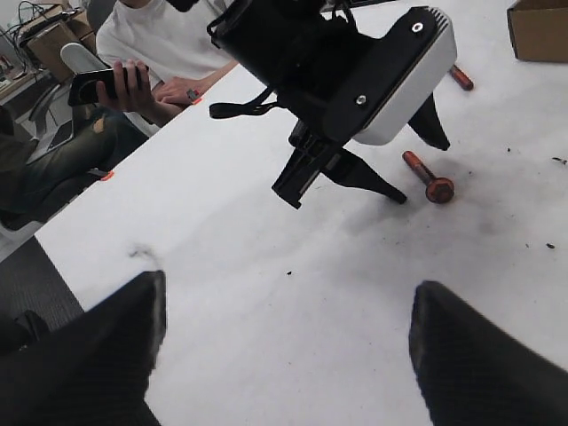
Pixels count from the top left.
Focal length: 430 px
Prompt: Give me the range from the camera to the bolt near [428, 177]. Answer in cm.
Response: About 33.3 centimeters.

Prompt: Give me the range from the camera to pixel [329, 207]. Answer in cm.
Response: About 37.5 centimeters.

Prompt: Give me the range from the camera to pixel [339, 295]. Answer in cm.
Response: About 30.0 centimeters.

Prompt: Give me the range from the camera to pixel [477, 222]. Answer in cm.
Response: About 29.0 centimeters.

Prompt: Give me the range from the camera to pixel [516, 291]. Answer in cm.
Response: About 24.4 centimeters.

